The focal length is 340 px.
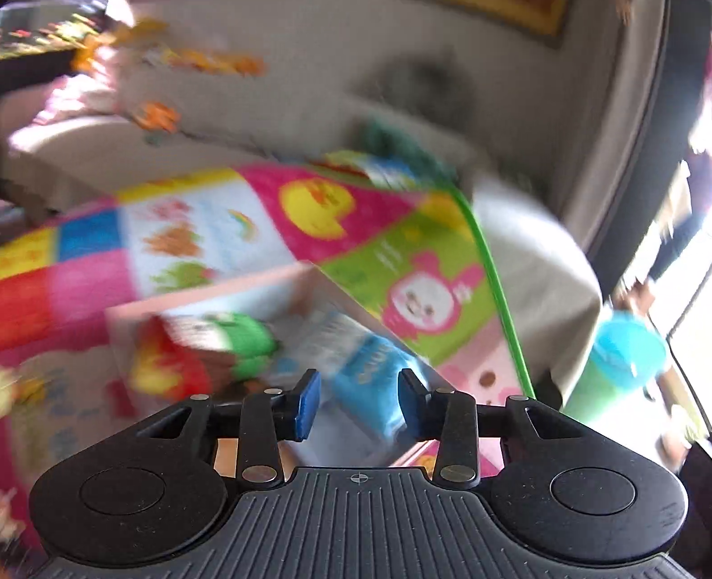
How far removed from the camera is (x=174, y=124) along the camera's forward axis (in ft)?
3.670

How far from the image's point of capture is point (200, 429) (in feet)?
0.240

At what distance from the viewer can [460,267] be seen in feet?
1.292

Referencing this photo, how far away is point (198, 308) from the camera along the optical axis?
24.5 centimetres

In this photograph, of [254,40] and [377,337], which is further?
[254,40]

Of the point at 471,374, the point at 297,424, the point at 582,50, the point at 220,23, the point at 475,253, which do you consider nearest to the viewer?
the point at 297,424

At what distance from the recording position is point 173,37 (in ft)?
3.863

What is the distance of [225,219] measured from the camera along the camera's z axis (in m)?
0.402

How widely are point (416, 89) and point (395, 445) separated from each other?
1083 mm

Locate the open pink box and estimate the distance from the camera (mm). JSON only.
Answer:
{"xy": [212, 308], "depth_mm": 256}

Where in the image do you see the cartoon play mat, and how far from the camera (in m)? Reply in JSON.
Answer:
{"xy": [401, 250], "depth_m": 0.429}

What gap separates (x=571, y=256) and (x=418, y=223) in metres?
0.255

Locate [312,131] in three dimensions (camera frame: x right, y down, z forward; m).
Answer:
(-0.145, -0.522, 1.017)

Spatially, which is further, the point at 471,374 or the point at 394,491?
the point at 471,374

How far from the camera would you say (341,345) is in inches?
9.58

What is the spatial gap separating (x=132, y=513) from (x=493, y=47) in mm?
1331

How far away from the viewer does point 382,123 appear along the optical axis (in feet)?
2.952

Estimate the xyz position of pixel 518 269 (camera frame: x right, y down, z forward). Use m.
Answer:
(0.219, -0.027, 0.415)

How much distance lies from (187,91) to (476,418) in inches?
59.32
